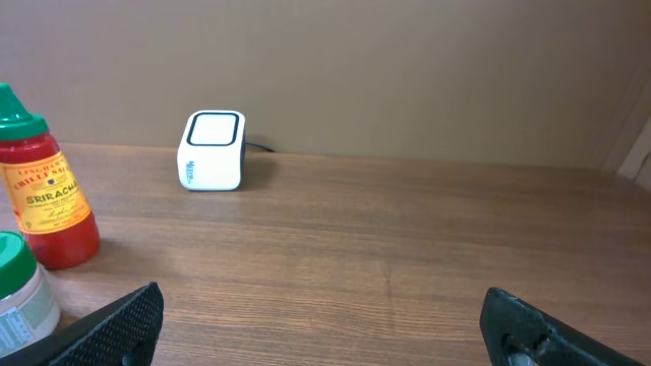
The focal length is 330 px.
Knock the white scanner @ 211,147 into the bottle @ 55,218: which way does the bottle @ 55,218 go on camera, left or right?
Left
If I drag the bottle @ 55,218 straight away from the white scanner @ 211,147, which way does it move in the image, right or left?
Left
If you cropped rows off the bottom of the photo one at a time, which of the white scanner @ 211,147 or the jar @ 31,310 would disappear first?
The jar
